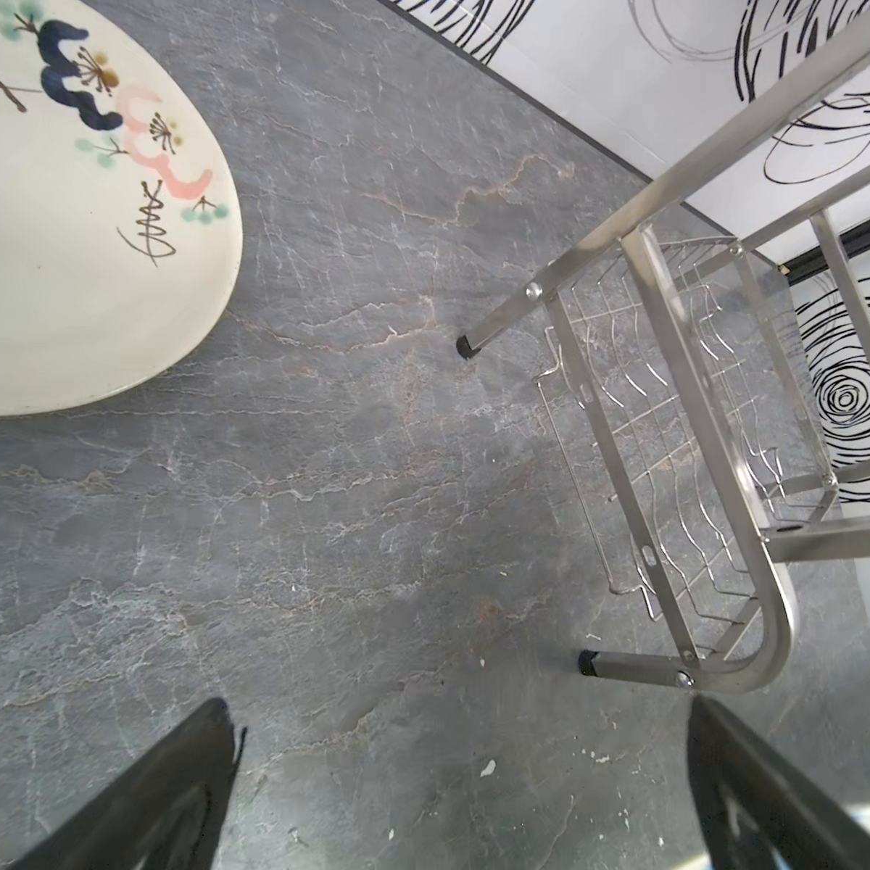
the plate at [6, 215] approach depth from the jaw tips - 17.0 centimetres
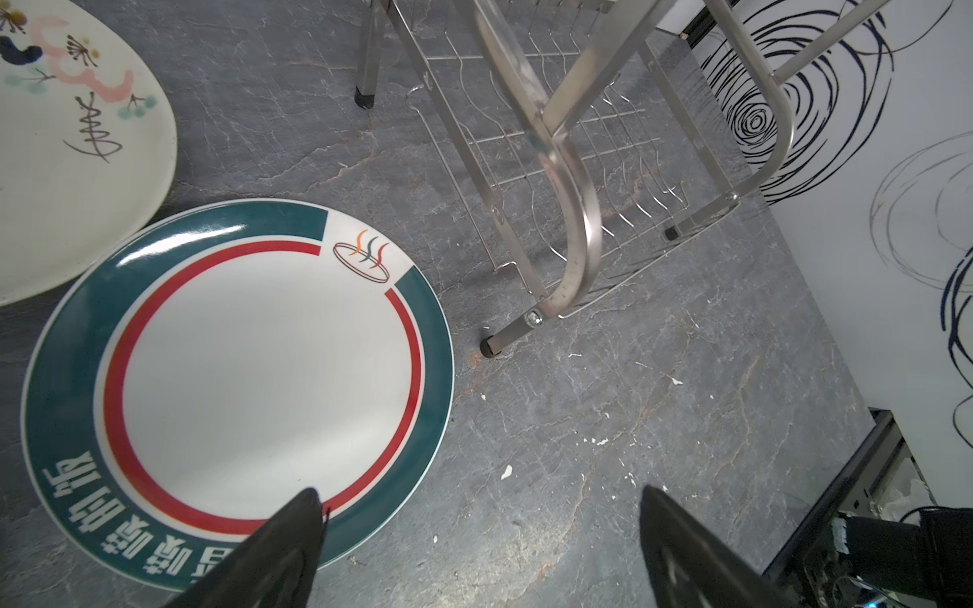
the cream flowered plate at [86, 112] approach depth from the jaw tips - 16.9 centimetres
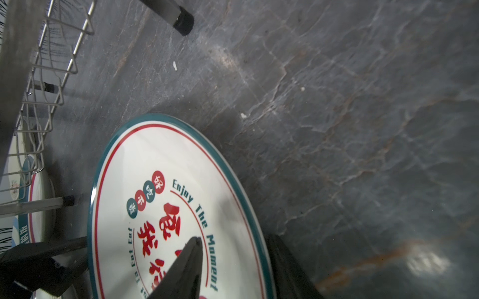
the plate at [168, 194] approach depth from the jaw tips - 4.3 centimetres
